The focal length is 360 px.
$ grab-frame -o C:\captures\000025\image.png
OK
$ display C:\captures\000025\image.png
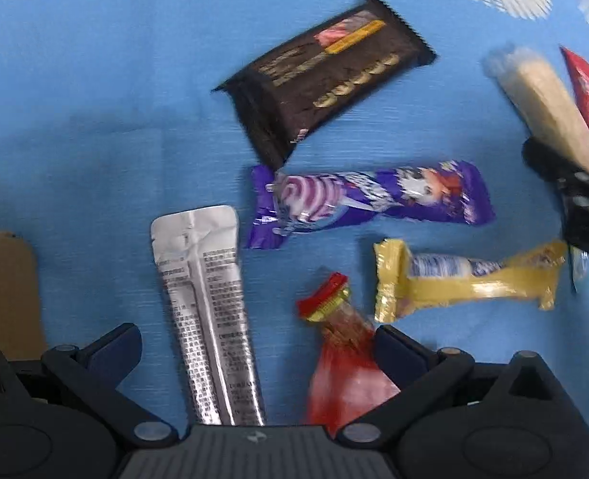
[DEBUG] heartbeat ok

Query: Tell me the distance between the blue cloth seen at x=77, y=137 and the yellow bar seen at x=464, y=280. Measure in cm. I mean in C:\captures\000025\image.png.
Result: 21.0 cm
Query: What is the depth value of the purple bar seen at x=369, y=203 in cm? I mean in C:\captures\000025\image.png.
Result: 15.8 cm
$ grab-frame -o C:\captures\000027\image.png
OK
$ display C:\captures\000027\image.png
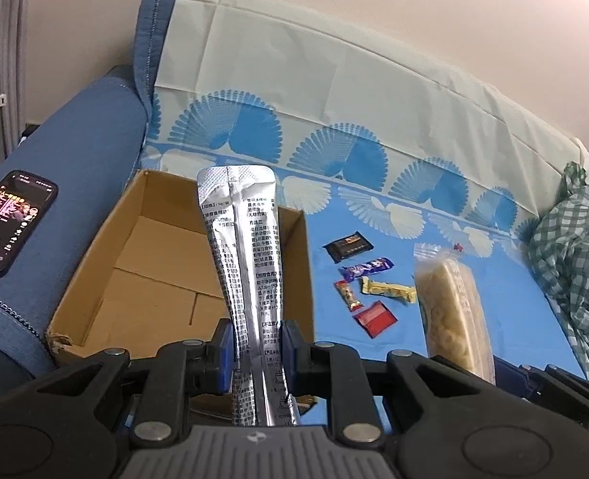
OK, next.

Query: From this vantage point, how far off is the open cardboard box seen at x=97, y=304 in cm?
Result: 42.8 cm
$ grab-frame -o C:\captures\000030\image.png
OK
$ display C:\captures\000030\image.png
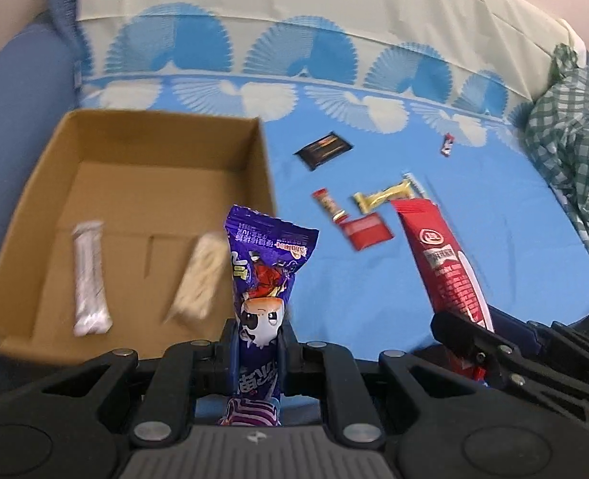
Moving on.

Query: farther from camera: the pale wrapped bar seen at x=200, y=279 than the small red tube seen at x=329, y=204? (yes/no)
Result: No
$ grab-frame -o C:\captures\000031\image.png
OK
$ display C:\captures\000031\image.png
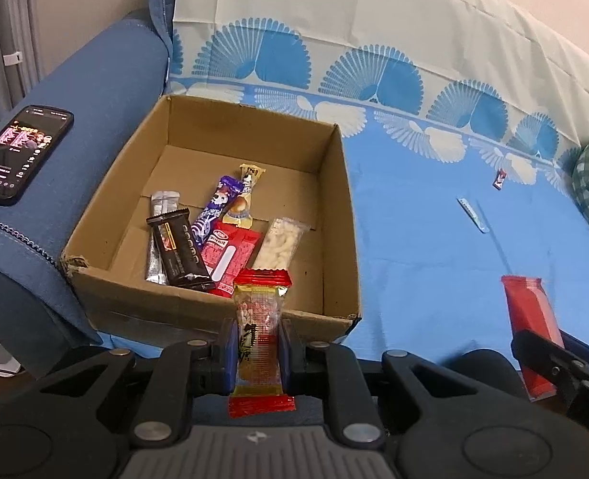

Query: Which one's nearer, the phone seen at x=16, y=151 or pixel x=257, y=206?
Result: The phone seen at x=16, y=151
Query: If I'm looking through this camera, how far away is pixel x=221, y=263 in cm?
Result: 43.0 cm
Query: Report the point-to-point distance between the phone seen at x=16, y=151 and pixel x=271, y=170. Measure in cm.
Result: 39.7 cm
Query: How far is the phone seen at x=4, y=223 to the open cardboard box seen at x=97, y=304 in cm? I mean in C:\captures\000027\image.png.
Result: 17.8 cm
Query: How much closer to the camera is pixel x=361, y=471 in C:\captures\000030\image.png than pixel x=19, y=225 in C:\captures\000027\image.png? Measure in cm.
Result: 25.8 cm
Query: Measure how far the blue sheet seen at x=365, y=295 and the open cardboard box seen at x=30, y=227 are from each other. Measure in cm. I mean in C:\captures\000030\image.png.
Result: 44.5 cm
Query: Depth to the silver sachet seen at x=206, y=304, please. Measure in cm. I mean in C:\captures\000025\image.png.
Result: 15.5 cm
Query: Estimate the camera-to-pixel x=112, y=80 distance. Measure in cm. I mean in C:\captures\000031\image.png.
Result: 47.5 cm
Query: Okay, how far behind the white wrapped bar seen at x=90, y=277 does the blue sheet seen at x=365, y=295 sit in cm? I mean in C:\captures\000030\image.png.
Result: 13.1 cm
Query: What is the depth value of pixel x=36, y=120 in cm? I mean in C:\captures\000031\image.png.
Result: 32.6 cm
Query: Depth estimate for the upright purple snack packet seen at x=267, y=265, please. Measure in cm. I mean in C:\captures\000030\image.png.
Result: 14.0 cm
